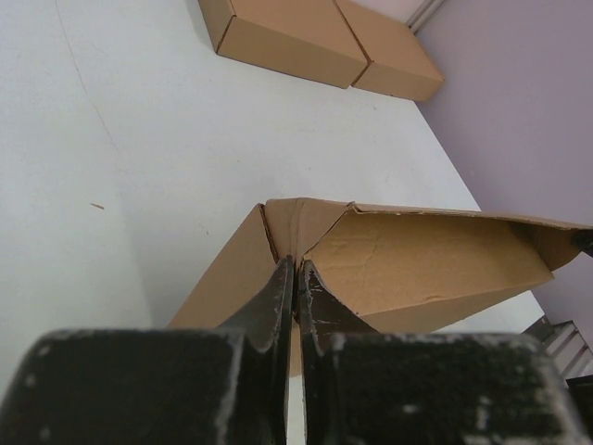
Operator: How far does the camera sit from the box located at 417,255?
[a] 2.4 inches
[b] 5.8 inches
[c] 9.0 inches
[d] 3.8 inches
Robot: [c] 9.0 inches
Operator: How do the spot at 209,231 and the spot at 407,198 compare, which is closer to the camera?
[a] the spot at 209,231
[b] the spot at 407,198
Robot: [a] the spot at 209,231
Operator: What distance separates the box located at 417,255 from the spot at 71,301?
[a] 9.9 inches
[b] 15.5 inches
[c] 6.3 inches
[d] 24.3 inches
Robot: [a] 9.9 inches
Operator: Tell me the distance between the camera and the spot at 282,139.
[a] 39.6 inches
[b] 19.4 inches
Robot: [b] 19.4 inches
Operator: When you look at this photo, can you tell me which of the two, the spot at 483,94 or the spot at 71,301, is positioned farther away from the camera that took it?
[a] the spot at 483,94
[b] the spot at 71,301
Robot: [a] the spot at 483,94
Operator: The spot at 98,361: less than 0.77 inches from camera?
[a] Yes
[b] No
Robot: [b] No
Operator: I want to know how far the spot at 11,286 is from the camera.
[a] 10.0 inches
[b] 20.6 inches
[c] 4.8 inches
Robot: [a] 10.0 inches
